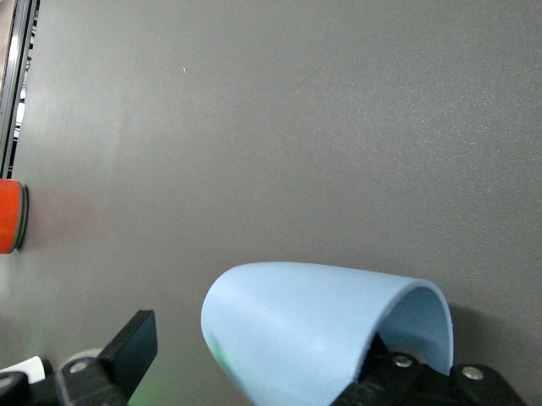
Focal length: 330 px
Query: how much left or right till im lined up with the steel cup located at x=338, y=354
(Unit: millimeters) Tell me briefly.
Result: I can't find the steel cup in this picture.
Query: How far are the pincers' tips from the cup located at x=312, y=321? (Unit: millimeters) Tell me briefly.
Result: It measures 61 millimeters.
